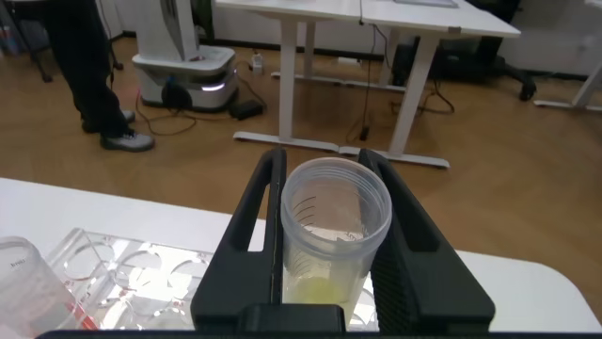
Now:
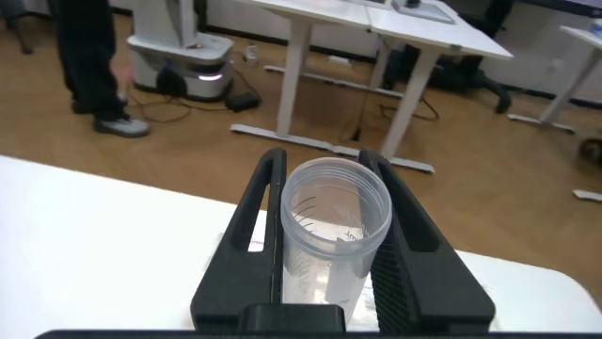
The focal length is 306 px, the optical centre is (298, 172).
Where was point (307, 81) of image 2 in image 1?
[315, 84]
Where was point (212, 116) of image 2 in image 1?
[216, 126]
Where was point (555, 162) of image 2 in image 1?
[591, 148]
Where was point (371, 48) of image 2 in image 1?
[380, 46]
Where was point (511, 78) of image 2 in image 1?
[535, 62]
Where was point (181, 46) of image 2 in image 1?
[183, 60]
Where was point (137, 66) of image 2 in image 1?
[144, 83]
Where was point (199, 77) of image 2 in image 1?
[203, 88]
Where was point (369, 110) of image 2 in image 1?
[376, 108]
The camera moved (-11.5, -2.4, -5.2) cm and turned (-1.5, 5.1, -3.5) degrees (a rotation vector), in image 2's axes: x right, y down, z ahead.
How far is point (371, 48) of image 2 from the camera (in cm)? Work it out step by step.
Same point in image 1: (380, 46)
Lens distortion: small
Corrected for the turn = (380, 46) rotated by (1.5, -5.1, 3.5) degrees = (360, 44)
Disparity in x = 360 − 371 = -11 px
Pixels from centre = 360 − 298 = 62 px
Depth = (focal length × move right − pixels from centre × move ahead) / disparity = (306 × (-11.5) − 62 × (-5.2)) / (-11) = (-3519 − (-322.4)) / (-11) = -3196.6 / (-11) = 290.6 cm
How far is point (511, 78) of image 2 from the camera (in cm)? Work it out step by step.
Same point in image 1: (535, 62)
Lens distortion: small
Corrected for the turn = (535, 62) rotated by (1.5, -5.1, 3.5) degrees = (502, 73)
Disparity in x = 502 − 511 = -9 px, too small to triangulate
Estimated depth ≈ 296.8 cm
